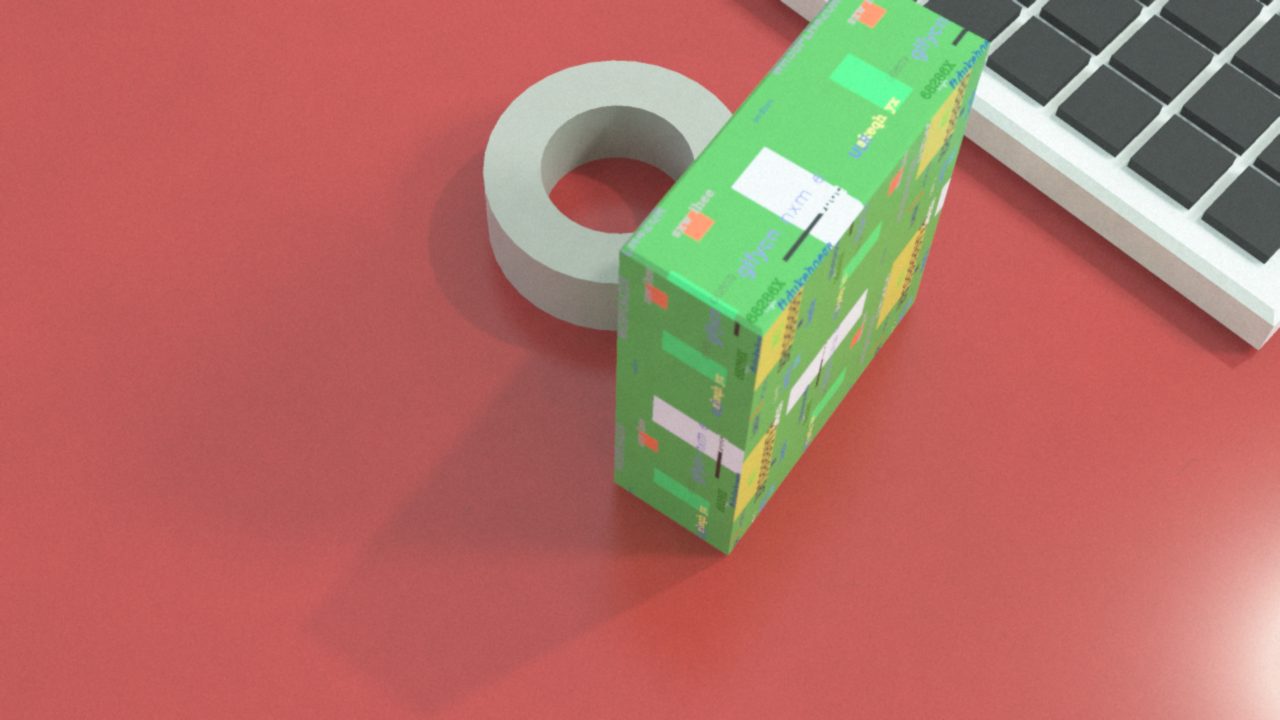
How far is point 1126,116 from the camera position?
1.309ft

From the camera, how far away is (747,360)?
0.981ft

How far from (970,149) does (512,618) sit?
0.484ft

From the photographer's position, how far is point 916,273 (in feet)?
1.24

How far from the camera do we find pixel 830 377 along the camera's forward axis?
358 mm

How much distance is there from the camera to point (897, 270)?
358 millimetres

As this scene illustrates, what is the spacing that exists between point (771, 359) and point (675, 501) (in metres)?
0.07

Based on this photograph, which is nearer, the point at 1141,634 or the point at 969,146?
the point at 1141,634

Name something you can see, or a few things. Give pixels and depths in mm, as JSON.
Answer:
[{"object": "box", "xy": [785, 259], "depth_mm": 296}]

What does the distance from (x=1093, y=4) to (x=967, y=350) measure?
0.282 ft

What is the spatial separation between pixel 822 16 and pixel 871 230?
0.04 meters

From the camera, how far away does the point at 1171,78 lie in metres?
0.40

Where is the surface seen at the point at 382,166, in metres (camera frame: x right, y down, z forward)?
(-0.056, -0.042, 0.409)

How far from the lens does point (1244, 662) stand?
35.9 cm

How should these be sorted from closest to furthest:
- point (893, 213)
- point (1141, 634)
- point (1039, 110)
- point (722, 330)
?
point (722, 330)
point (893, 213)
point (1141, 634)
point (1039, 110)

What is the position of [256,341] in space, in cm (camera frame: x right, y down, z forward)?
(-7.9, -0.4, 38.8)

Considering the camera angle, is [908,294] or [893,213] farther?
[908,294]

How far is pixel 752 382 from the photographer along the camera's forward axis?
30.4 centimetres
